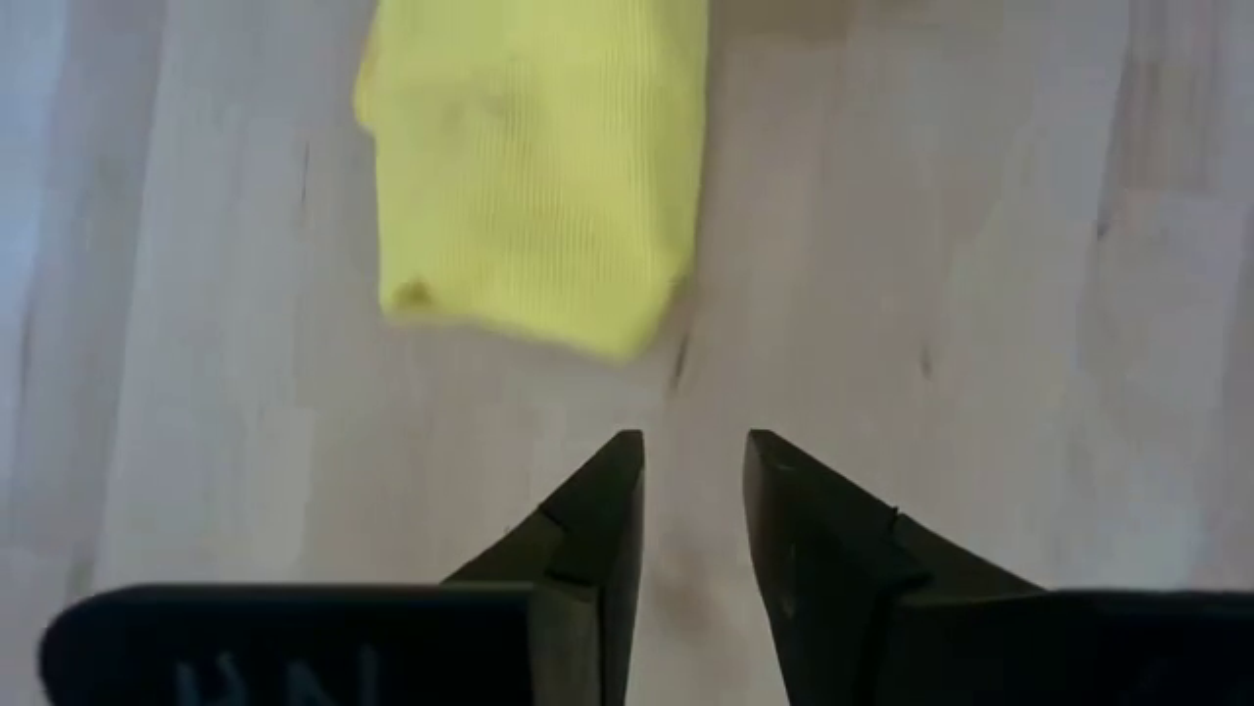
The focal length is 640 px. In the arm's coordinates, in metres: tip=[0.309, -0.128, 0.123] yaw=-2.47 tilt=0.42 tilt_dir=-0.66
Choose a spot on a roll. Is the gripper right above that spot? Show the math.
Roll: pixel (535, 167)
Spot straight below the gripper: (697, 429)
Offset right in the image: about -0.051 m
Offset up in the image: about 0.085 m
Image right, in the arm's axes = (cos(yaw), sin(yaw)) = (cos(-2.47), sin(-2.47)) = (-0.783, -0.622)
Image up, in the arm's axes = (-sin(yaw), cos(yaw)) = (0.622, -0.783)
Move = offset right * image right + offset up * image up = -0.051 * (-0.783, -0.622) + 0.085 * (0.622, -0.783) = (0.093, -0.035) m
Goal = tip + move = (0.309, -0.128) + (0.093, -0.035) = (0.402, -0.163) m
Distance to move = sqrt(0.093^2 + (-0.035)^2) = 0.099 m
Lined up (within 0.02 m)? 0.099 >= 0.02, so no
